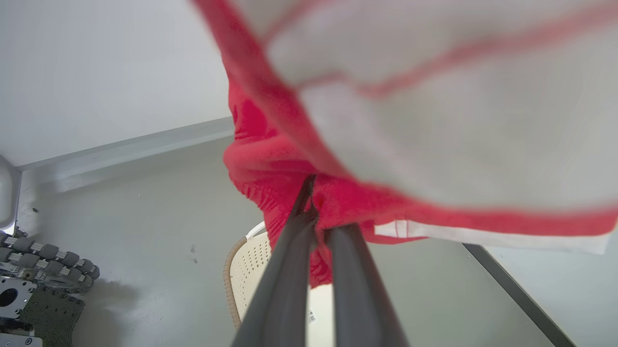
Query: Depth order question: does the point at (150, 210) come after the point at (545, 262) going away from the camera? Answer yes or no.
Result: yes
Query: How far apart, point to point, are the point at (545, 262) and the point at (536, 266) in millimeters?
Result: 24
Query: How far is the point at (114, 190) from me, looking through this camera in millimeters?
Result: 733
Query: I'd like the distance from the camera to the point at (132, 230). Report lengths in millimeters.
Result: 668
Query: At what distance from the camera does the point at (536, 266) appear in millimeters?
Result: 530
